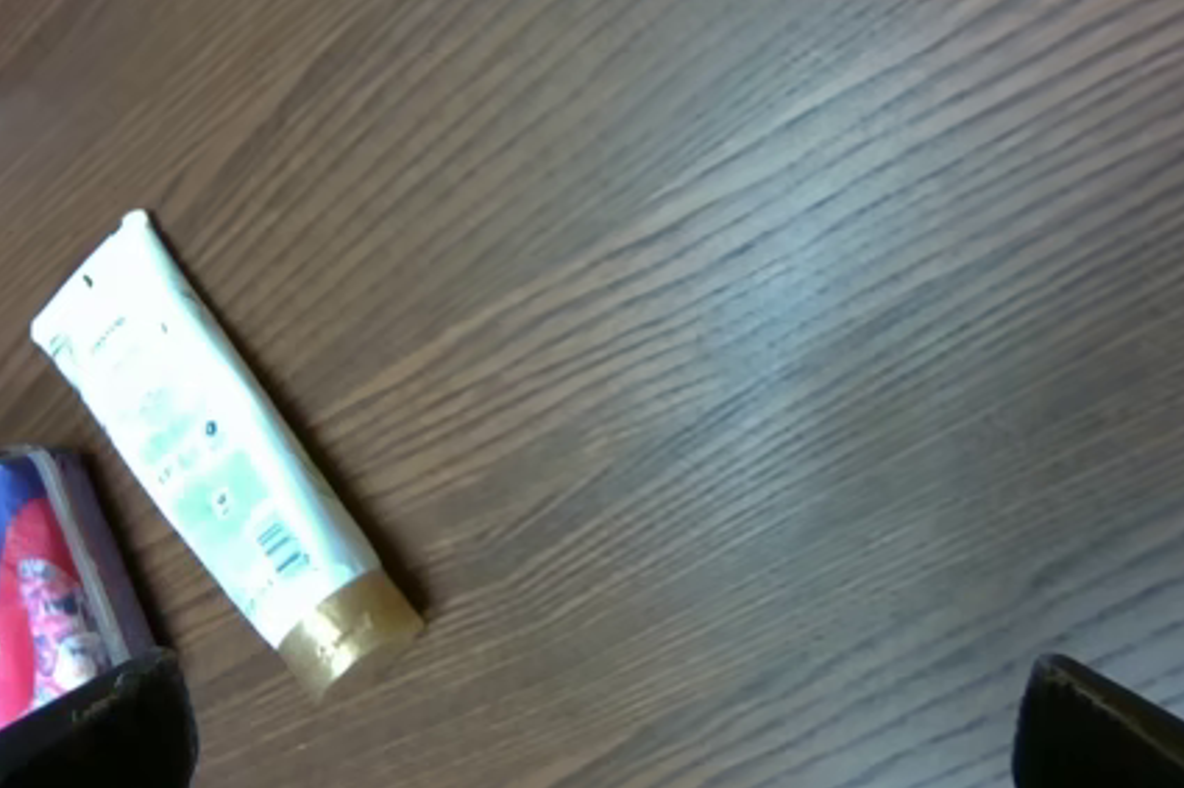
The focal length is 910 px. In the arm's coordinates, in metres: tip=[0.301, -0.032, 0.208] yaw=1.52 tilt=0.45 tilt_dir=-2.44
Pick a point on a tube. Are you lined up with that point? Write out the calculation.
Tube: at (126, 332)
Going straight down, the gripper lands at: (805, 412)
Gap right in the image ≈ -0.271 m
Gap up in the image ≈ 0.020 m
Image right, in the arm's axes = (cos(yaw), sin(yaw)) = (cos(1.52), sin(1.52)) = (0.051, 0.999)
Image up, in the arm's axes = (-sin(yaw), cos(yaw)) = (-0.999, 0.051)
Move = gap right × image right + gap up × image up = -0.271 × (0.051, 0.999) + 0.020 × (-0.999, 0.051) = (-0.034, -0.270) m
Target = tip + move = (0.301, -0.032) + (-0.034, -0.270) = (0.267, -0.302) m
Length of the move = √((-0.034)² + (-0.270)²) = 0.272 m
Lined up (within 0.02 m)? 0.272 ≥ 0.02, so no
